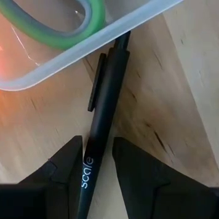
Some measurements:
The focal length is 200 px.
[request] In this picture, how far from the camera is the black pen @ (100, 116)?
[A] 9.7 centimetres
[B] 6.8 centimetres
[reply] [A]
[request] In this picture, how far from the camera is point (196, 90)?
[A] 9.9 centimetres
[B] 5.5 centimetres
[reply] [A]
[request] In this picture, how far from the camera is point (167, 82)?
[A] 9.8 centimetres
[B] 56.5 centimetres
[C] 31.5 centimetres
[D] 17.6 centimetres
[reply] [A]
